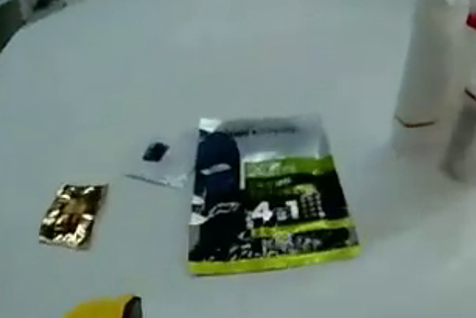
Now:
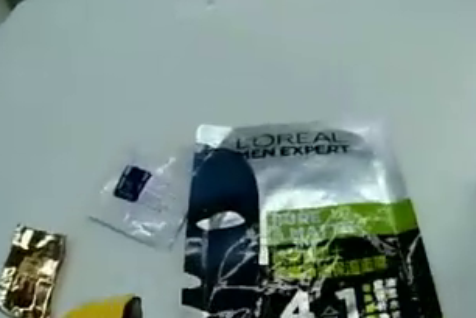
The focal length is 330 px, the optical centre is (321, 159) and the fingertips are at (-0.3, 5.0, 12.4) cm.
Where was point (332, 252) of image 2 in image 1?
[283, 181]
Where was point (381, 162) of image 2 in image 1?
[317, 137]
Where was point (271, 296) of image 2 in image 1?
[246, 205]
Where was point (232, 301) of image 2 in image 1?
[221, 209]
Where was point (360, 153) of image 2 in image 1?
[303, 132]
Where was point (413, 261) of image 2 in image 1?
[331, 186]
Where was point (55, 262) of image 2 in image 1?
[96, 203]
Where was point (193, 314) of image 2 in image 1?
[197, 218]
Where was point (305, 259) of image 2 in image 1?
[267, 185]
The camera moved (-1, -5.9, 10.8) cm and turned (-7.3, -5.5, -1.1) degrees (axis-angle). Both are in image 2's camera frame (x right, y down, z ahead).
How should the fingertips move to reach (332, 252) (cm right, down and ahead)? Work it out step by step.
Same point in image 1: (283, 181)
Lens distortion: small
Corrected for the turn = (283, 181) rotated by (7.3, 5.5, 1.1) degrees = (315, 138)
Parallax in y = 138 - 252 = -114 px
Pixels from centre = 138 - 159 = -21 px
Depth = (focal length × move down - pixels from centre × move ahead) / parallax = (330 × (-5.9) - (-21) × 10.8) / (-114) = (-1947 - (-226.8)) / (-114) = -1720.2 / (-114) = 15.1 cm
Right of the camera ≈ 0.6 cm
Down from the camera ≈ 4.4 cm
From the fingertips = (right, down, depth) - fingertips = (0.6, 4.4, 15.1) - (-0.3, 5.0, 12.4) = (0.9, -0.6, 2.7) cm
Would the fingertips close on that exact spot? no
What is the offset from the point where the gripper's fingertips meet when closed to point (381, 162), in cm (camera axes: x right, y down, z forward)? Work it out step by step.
Same point in image 1: (317, 137)
Lens distortion: small
Corrected for the turn = (317, 137) rotated by (7.3, 5.5, 1.1) degrees = (350, 94)
Parallax in y = 94 - 162 = -68 px
Pixels from centre = 94 - 159 = -65 px
Depth = (focal length × move down - pixels from centre × move ahead) / parallax = (330 × (-5.9) - (-65) × 10.8) / (-68) = (-1947 - (-702)) / (-68) = -1245 / (-68) = 18.3 cm
Right of the camera = (x - centre x) × depth / focal length = (381 - 321) × 18.3 / 330 = 3.3 cm
Down from the camera = (y - centre y) × depth / focal length = (162 - 159) × 18.3 / 330 = 0.2 cm
From the fingertips = (right, down, depth) - fingertips = (3.3, 0.2, 18.3) - (-0.3, 5.0, 12.4) = (3.6, -4.8, 5.9) cm
Would the fingertips close on that exact spot? no
